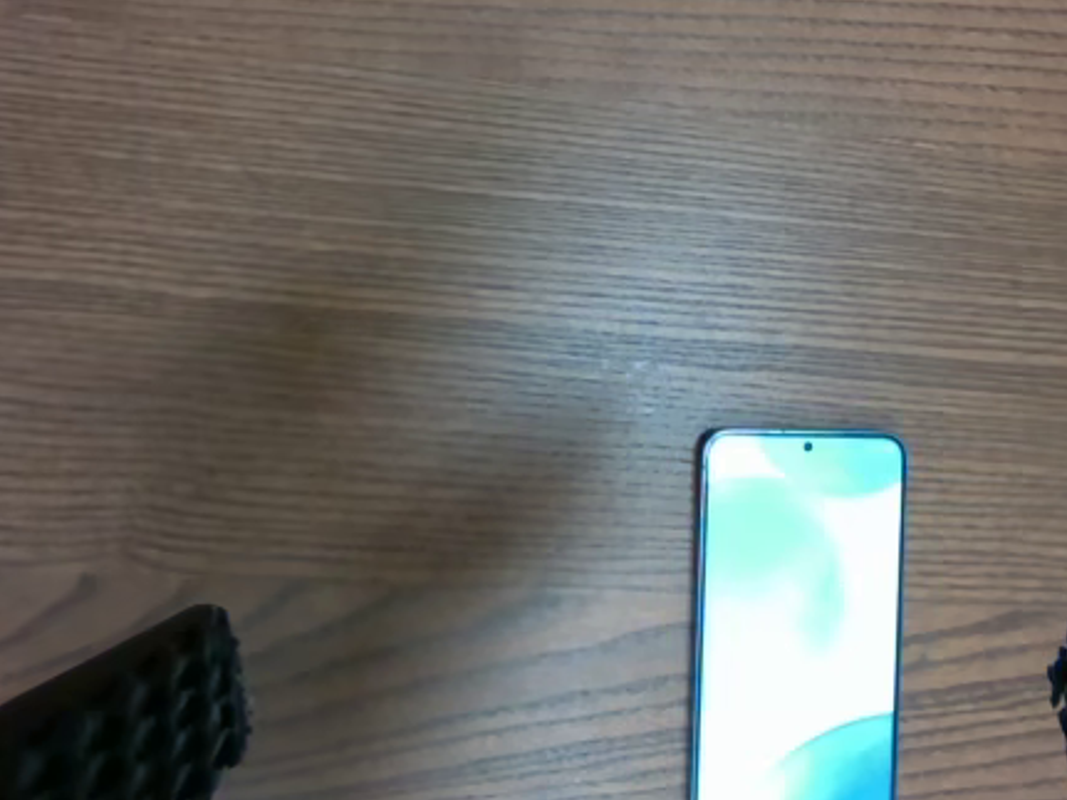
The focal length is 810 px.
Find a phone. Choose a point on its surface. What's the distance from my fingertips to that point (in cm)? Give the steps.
Where the fingertips would meet: pixel (620, 650), depth: about 9.5 cm
Phone: pixel (800, 496), depth: about 28.0 cm
Ahead = object depth - fingertip depth = 28.0 - 9.5 = 18.5 cm
Right of the fingertips: about 6.1 cm
Down from the fingertips: about 1.2 cm
Total distance = sqrt(ahead^2 + right^2 + down^2) = sqrt(18.5^2 + 6.1^2 + 1.2^2) = 19.5 cm
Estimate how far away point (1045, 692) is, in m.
0.307
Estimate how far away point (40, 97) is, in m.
0.247
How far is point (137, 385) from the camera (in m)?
0.253
